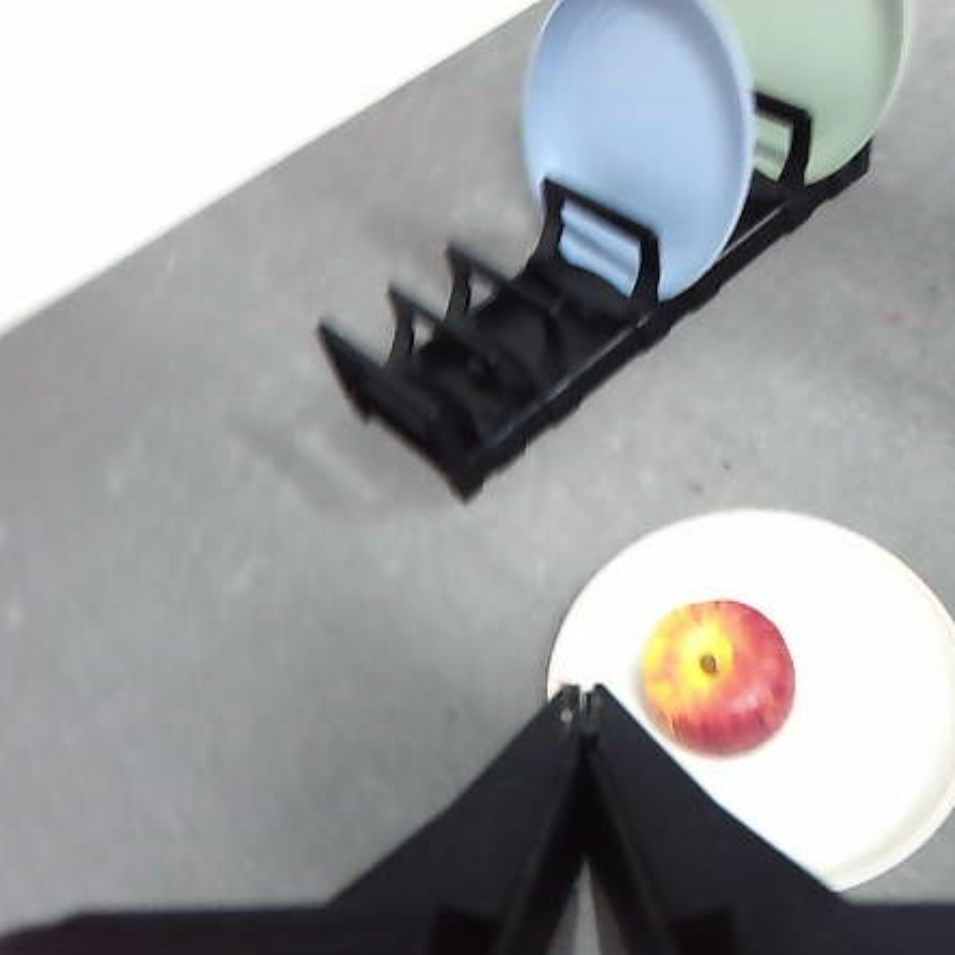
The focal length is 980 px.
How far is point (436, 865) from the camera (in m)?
0.085
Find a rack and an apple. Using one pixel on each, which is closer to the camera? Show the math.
Rack: at (548, 348), depth ≈ 62.5 cm
Apple: at (718, 675), depth ≈ 45.2 cm
Comparison: 45.2 < 62.5
Answer: apple
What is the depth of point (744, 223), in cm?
67.1
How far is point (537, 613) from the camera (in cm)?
54.1
